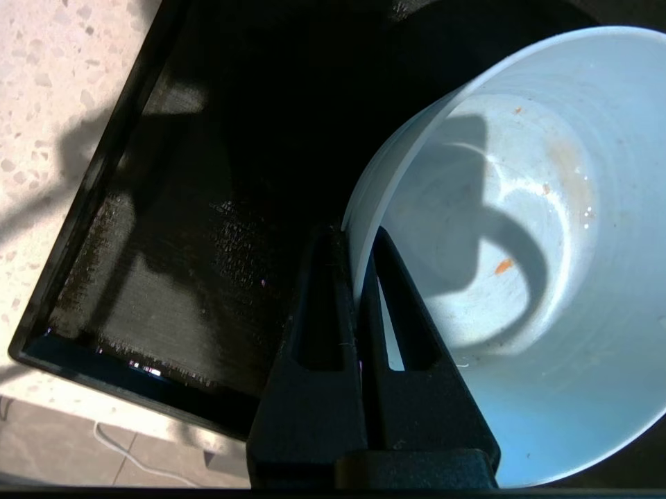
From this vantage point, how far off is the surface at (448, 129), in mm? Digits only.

152

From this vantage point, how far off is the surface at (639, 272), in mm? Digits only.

160

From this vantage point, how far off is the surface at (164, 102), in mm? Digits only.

143

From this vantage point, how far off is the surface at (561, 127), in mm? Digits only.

152

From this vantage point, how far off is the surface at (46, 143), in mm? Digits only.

144

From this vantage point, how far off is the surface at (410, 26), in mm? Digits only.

147

